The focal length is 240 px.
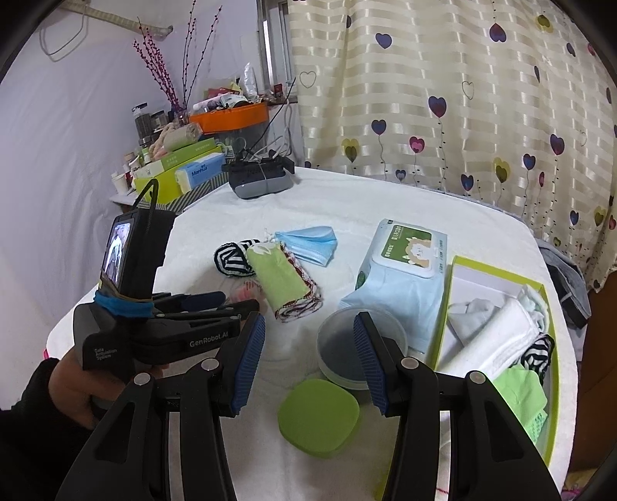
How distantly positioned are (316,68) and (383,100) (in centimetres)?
20.2

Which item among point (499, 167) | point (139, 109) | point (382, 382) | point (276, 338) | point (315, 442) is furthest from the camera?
point (139, 109)

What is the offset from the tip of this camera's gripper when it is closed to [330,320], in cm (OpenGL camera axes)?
(1.7, -1.2, -5.1)

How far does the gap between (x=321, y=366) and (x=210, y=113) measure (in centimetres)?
84.0

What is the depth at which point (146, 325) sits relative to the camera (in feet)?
0.404

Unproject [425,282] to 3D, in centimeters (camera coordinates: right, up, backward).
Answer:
(10.6, -2.2, -19.3)

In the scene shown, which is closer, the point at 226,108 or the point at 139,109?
the point at 226,108

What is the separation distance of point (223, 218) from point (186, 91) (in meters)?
0.784

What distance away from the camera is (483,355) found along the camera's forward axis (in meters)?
0.146

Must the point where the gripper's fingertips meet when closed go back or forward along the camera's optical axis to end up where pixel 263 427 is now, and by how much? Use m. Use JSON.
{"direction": "forward", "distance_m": 0.033}

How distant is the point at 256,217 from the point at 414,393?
16.32 inches

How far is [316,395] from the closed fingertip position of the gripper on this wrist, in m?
0.052

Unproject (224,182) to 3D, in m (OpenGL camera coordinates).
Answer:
(-0.241, 0.221, -0.640)

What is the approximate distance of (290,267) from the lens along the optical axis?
26.7 centimetres

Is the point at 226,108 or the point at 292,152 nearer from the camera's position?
the point at 226,108

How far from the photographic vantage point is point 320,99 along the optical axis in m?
0.545

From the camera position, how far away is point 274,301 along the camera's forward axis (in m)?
0.236

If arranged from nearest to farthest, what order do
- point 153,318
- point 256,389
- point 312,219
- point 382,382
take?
point 382,382 < point 153,318 < point 256,389 < point 312,219

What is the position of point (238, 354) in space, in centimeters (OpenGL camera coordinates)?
(-2.7, -3.8, -8.5)

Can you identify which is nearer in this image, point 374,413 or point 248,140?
point 374,413

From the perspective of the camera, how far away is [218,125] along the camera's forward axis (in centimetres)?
68.2

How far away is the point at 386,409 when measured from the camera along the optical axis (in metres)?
0.064

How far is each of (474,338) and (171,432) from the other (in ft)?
0.949

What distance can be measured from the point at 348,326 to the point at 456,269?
0.186 metres

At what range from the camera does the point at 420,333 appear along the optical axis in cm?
18.2

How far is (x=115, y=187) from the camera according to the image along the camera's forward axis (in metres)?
0.826

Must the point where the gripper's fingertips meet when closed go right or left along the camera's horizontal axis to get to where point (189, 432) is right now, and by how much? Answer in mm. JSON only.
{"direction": "left", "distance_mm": 33}
